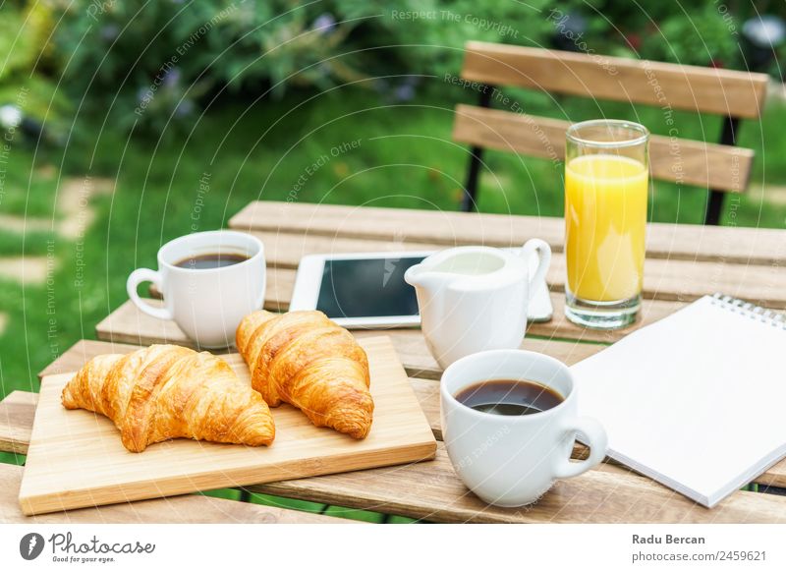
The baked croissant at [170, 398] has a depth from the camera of 85.1 centimetres.
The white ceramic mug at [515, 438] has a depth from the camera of 78.1 centimetres.
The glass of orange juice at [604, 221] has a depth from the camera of 97.0 centimetres.
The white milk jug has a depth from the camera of 90.3 centimetres.
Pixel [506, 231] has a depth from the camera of 116.7 centimetres.
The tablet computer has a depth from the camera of 104.6 centimetres.
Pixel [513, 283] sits 90.9 centimetres from the camera.
